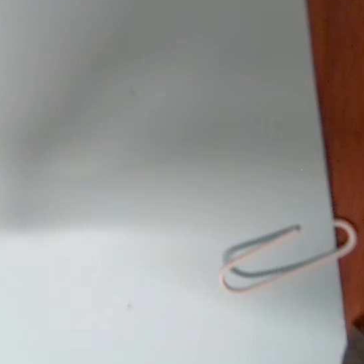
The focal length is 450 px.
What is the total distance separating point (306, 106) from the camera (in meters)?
0.081

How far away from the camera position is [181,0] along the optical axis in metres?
0.075

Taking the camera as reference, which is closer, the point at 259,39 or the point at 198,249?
the point at 259,39

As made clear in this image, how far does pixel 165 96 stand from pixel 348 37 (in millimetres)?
33

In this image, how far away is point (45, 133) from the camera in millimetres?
95

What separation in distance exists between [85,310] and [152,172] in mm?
46

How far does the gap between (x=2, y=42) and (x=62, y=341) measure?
0.080 meters

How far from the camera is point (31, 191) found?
10.4 cm

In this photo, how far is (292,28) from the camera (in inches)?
2.91

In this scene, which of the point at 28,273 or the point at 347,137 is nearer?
the point at 347,137

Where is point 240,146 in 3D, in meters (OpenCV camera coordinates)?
(0.011, -0.007, 0.087)

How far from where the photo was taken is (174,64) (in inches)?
3.20

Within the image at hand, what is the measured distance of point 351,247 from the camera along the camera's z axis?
0.309ft

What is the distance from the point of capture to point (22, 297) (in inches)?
4.87

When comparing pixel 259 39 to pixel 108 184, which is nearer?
pixel 259 39

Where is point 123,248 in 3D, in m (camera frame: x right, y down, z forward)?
(-0.015, 0.014, 0.107)

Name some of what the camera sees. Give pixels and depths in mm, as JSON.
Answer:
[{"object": "silver paperclip", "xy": [288, 259], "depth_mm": 99}, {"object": "blue sheet", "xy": [70, 126], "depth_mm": 93}]

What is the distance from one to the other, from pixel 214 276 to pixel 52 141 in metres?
0.046
